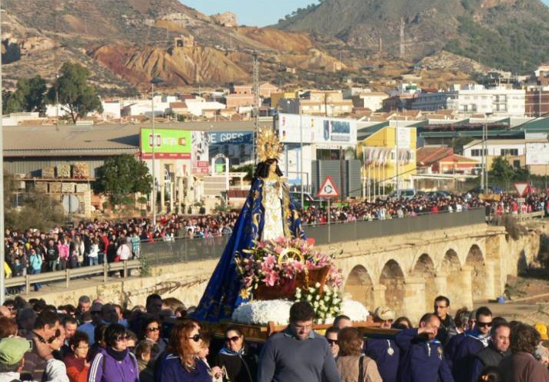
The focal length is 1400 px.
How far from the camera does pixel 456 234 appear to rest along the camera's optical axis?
174 feet

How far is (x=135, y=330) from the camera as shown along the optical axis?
13411 mm

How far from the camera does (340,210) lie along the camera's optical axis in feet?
166

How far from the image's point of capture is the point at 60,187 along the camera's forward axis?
61101 mm

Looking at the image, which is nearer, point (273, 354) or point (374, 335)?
point (273, 354)

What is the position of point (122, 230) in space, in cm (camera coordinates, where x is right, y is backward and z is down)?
(-361, -3324, 94)

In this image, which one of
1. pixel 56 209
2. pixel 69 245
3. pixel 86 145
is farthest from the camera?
pixel 86 145

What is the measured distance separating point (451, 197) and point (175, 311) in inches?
2199

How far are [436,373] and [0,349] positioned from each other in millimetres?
3985

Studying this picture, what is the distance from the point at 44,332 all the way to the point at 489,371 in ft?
11.0

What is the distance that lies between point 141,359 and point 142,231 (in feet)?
79.0

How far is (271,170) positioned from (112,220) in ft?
121

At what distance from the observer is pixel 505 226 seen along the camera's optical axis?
6049 cm

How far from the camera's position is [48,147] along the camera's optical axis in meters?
68.5

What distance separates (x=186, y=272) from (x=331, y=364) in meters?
20.8

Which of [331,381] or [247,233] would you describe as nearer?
[331,381]

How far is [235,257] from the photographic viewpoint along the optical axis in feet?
46.8

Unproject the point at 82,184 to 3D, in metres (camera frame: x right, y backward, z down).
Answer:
(-8.66, -62.79, -0.31)

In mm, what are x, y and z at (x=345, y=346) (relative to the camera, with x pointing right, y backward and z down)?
(548, -10721, 1192)

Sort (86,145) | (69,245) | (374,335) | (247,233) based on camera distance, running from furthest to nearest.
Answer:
(86,145)
(69,245)
(247,233)
(374,335)

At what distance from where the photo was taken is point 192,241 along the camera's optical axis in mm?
31239

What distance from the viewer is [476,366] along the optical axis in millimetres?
11145

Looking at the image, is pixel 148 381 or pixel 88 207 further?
pixel 88 207
